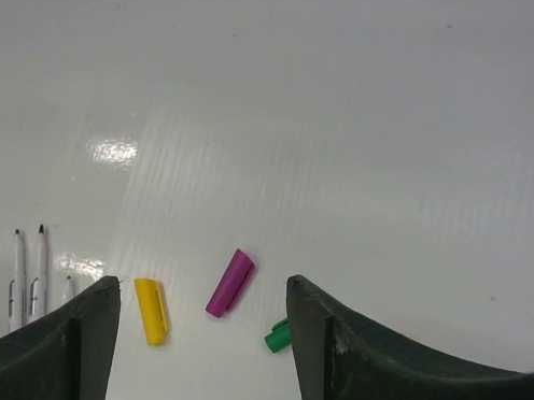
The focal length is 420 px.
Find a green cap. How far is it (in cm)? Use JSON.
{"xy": [278, 339], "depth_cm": 23.8}
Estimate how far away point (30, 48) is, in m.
0.331
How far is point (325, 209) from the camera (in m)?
0.252
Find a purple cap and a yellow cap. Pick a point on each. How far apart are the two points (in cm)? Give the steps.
Purple cap: at (237, 274), depth ≈ 25.0 cm
Yellow cap: at (149, 290), depth ≈ 26.1 cm
Difference in the image plane ≈ 5.5 cm
Depth difference = 26.1 - 25.0 = 1.1 cm
Distance = sqrt(difference in the image plane^2 + depth difference^2) = sqrt(5.5^2 + 1.1^2) = 5.6 cm
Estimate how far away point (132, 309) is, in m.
0.270
